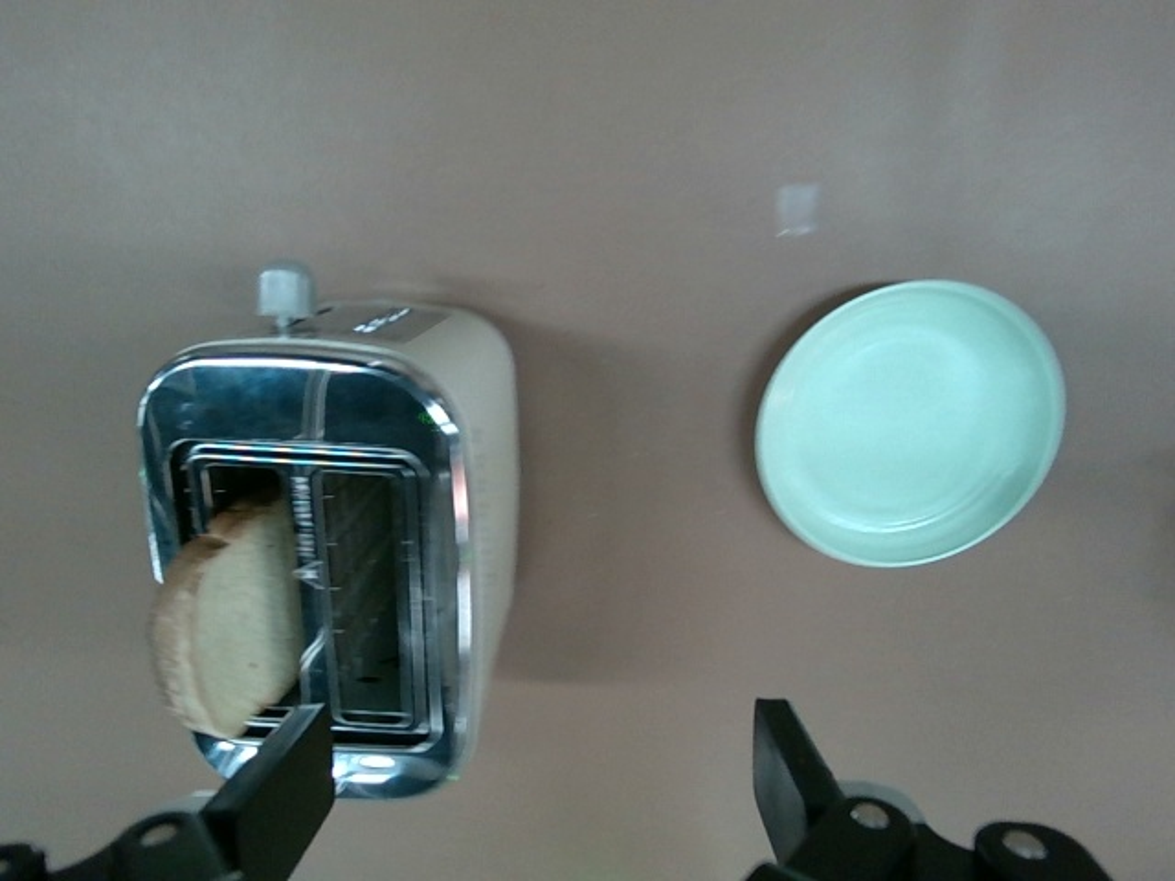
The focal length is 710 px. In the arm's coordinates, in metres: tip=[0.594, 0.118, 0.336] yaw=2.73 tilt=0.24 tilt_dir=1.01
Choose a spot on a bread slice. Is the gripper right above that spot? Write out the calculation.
Bread slice: at (226, 615)
Spot straight below the gripper: (595, 376)
Error right in the picture ≈ -0.162 m
Error up in the picture ≈ -0.061 m
Picture right, in the arm's axes = (cos(yaw), sin(yaw)) = (cos(2.73), sin(2.73)) = (-0.916, 0.400)
Picture up, in the arm's axes = (-sin(yaw), cos(yaw)) = (-0.400, -0.916)
Move = error right × picture right + error up × picture up = -0.162 × (-0.916, 0.400) + (-0.061) × (-0.400, -0.916) = (0.173, -0.009) m
Target = tip + move = (0.594, 0.118) + (0.173, -0.009) = (0.767, 0.109) m
Distance to move = √(0.173² + (-0.009)²) = 0.173 m
Lined up (within 0.02 m)? 0.173 ≥ 0.02, so no
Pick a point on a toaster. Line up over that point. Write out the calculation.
Toaster: at (364, 412)
Spot straight below the gripper: (595, 376)
Error right in the picture ≈ -0.095 m
Error up in the picture ≈ 0.027 m, ignoring height (the point only appears below the landing spot because of the viewpoint)
Picture right, in the arm's axes = (cos(yaw), sin(yaw)) = (cos(2.73), sin(2.73)) = (-0.916, 0.400)
Picture up, in the arm's axes = (-sin(yaw), cos(yaw)) = (-0.400, -0.916)
Move = error right × picture right + error up × picture up = -0.095 × (-0.916, 0.400) + 0.027 × (-0.400, -0.916) = (0.076, -0.063) m
Target = tip + move = (0.594, 0.118) + (0.076, -0.063) = (0.670, 0.055) m
Distance to move = √(0.076² + (-0.063)²) = 0.099 m
Lined up already (within 0.02 m)? 0.099 ≥ 0.02, so no
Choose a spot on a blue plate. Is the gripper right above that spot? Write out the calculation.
Blue plate: at (911, 417)
Spot straight below the gripper: (595, 376)
Error right in the picture ≈ 0.217 m
Error up in the picture ≈ -0.031 m
Picture right, in the arm's axes = (cos(yaw), sin(yaw)) = (cos(2.73), sin(2.73)) = (-0.916, 0.400)
Picture up, in the arm's axes = (-sin(yaw), cos(yaw)) = (-0.400, -0.916)
Move = error right × picture right + error up × picture up = 0.217 × (-0.916, 0.400) + (-0.031) × (-0.400, -0.916) = (-0.186, 0.115) m
Target = tip + move = (0.594, 0.118) + (-0.186, 0.115) = (0.408, 0.233) m
Distance to move = √((-0.186)² + 0.115²) = 0.219 m
Lined up (within 0.02 m)? 0.219 ≥ 0.02, so no
